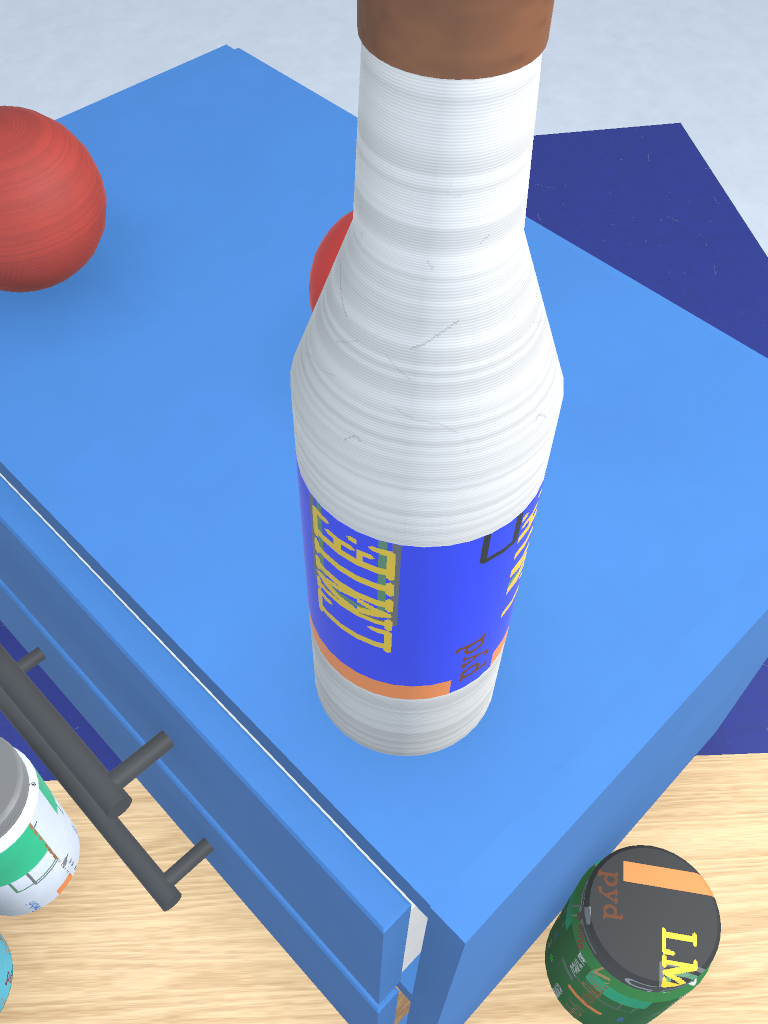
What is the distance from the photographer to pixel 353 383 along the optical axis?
188mm

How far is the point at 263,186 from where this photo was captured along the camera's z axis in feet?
1.59

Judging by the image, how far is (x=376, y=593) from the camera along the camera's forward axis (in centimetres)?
23.1

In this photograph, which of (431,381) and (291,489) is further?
(291,489)

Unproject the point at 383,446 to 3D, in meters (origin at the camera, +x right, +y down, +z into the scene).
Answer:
(0.000, -0.013, 0.192)

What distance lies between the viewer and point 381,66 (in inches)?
5.81

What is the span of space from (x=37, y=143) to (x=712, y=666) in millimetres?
324

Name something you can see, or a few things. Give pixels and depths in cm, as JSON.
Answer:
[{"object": "bottle", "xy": [427, 377], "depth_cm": 18.2}]

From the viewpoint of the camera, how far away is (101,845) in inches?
21.71

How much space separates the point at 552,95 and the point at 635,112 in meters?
0.22

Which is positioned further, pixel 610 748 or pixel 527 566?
pixel 527 566

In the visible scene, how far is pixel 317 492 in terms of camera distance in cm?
21.7

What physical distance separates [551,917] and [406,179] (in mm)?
444

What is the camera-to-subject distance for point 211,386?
1.312ft

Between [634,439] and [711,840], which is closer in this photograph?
[634,439]

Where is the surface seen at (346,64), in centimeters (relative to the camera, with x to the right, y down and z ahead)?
(-10.1, -120.0, 259.6)

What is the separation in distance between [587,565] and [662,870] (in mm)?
180

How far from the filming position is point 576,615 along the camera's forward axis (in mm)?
337
